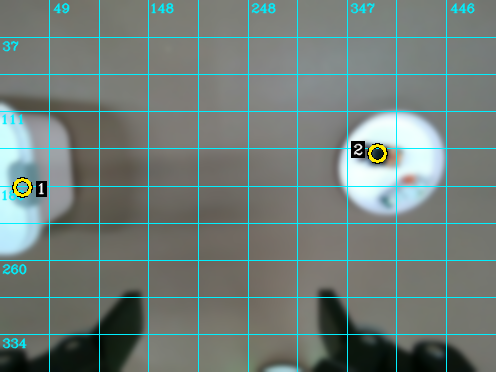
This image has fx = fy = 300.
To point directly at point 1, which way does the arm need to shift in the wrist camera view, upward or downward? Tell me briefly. The answer is up.
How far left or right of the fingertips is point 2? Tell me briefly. I'd say 23.6 centimeters right.
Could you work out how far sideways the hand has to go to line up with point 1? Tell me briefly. Roughly 31.8 centimeters left.
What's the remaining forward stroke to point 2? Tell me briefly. Roughly 36.5 centimeters ahead of the tips.
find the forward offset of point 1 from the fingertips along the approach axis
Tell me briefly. Around 27.8 centimeters to go.
